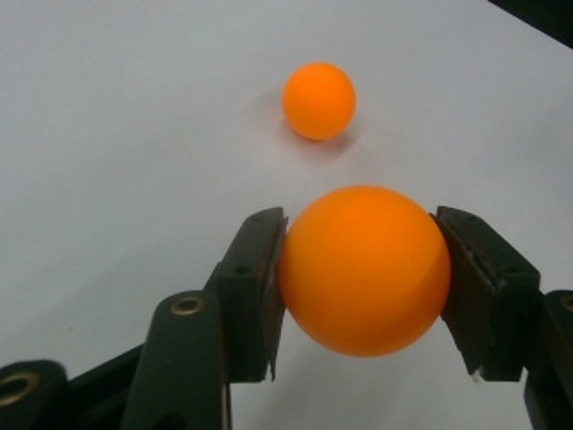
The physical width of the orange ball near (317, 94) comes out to 0.037 m.
